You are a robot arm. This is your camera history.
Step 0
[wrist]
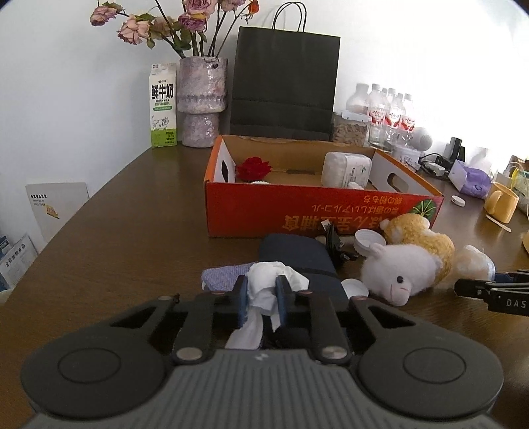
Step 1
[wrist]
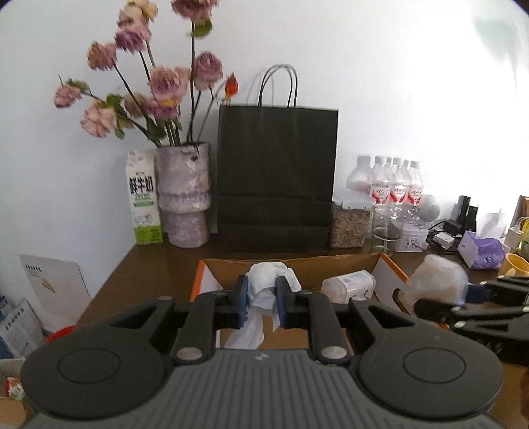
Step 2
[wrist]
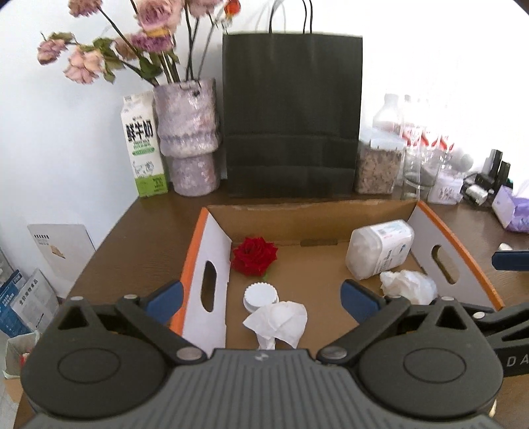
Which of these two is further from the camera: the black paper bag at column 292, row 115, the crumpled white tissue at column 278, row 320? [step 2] black paper bag
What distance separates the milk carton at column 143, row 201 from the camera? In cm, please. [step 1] 54
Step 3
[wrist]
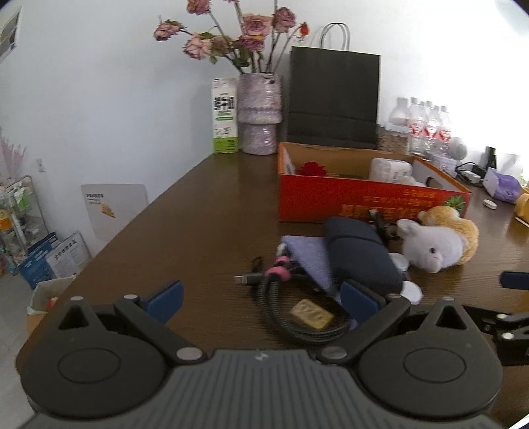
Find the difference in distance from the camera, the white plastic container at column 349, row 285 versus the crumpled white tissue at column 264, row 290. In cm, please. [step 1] 22
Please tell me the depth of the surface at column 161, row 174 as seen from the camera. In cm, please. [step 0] 45
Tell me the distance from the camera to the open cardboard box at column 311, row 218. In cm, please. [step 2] 34
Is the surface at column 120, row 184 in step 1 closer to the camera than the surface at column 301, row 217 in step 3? No.
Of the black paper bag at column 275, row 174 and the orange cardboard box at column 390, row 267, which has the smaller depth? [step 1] orange cardboard box
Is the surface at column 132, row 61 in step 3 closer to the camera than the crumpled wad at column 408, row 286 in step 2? No.
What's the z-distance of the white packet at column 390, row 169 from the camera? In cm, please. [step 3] 43
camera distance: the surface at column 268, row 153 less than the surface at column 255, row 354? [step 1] No.
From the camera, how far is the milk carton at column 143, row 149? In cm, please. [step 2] 47
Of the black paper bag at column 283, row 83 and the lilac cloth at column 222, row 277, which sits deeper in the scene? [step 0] black paper bag
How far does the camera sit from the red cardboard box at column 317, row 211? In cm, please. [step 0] 28
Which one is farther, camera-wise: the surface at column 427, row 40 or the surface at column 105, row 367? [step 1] surface at column 427, row 40
